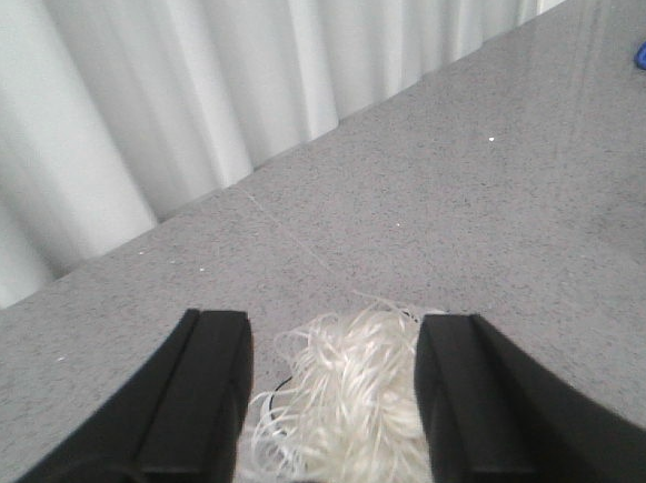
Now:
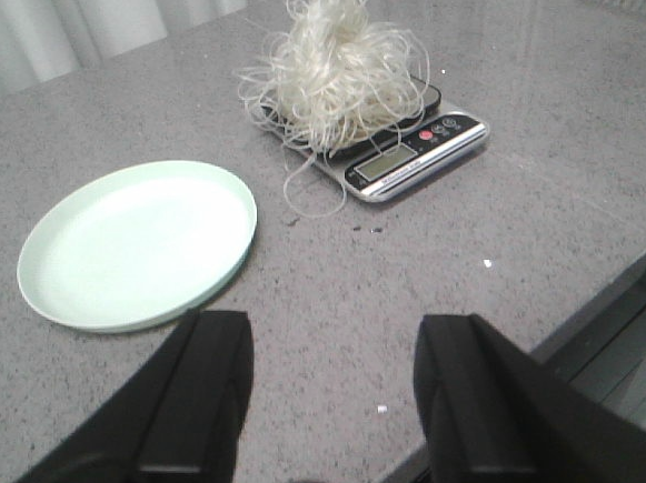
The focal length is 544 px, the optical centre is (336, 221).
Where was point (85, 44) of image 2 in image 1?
[56, 249]
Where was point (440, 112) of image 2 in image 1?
hidden
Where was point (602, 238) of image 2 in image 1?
out of view
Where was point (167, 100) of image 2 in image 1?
hidden
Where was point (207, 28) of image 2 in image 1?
[206, 215]
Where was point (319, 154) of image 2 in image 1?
out of view
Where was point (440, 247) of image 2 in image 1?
out of view
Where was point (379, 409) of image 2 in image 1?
out of view
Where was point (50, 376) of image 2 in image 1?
out of view
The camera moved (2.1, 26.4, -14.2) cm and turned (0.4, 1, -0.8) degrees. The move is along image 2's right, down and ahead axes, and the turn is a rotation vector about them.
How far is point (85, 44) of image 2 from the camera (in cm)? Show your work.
Same point in image 1: (56, 249)
Lens distortion: small
With the camera's turn undone = (56, 249) rotated by (-0.4, -1, 0.8) degrees = (43, 249)
Shift in y = 249 - 44 = 205 px
Pixels from centre = 249 - 221 = 28 px
Depth = (focal length * move down - pixels from centre * move ahead) / shift = (544 * 26.4 - 28 * (-14.2)) / 205 = (14361.6 - (-397.6)) / 205 = 14759.2 / 205 = 72.0 cm
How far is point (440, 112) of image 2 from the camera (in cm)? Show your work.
Same point in image 1: hidden, so can't triangulate
Depth by eye: about 51.1 cm
